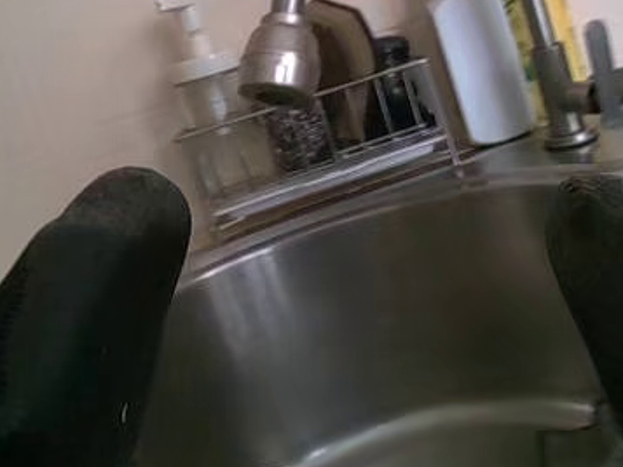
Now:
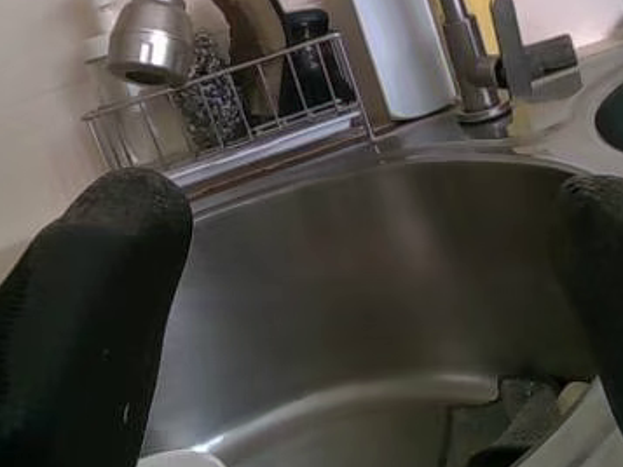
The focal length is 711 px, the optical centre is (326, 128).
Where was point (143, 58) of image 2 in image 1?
[279, 79]
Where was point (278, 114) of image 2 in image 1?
[363, 138]
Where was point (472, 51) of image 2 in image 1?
[560, 77]
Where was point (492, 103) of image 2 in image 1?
[579, 129]
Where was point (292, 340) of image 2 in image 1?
[381, 362]
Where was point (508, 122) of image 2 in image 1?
[595, 148]
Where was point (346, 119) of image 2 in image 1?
[429, 143]
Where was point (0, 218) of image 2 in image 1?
hidden
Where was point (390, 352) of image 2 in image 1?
[479, 376]
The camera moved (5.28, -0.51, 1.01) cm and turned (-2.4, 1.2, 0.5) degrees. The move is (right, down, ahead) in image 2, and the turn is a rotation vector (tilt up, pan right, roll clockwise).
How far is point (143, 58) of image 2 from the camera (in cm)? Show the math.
Match in image 1: (279, 79)
Lens distortion: small
Without the rotation = (279, 79) rotated by (2.4, -1.2, -0.5) degrees = (263, 49)
Disparity in x = 263 − 143 = 120 px
Pixels from centre = 263 − 326 = -63 px
Depth = (focal length × move right − pixels from centre × move ahead) ÷ disparity = (711 × 5.28 − (-63) × 1.01) ÷ 120 = (3754.08 − (-63.63)) ÷ 120 = 3817.71 ÷ 120 = 31.8 cm
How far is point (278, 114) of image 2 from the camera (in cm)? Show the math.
Match in image 1: (363, 138)
Lens distortion: small
Without the rotation = (363, 138) rotated by (2.4, -1.2, -0.5) degrees = (348, 108)
Disparity in x = 348 − 278 = 70 px
Pixels from centre = 348 − 326 = 22 px
Depth = (focal length × move right − pixels from centre × move ahead) ÷ disparity = (711 × 5.28 − 22 × 1.01) ÷ 70 = (3754.08 − 22.22) ÷ 70 = 3731.86 ÷ 70 = 53.3 cm
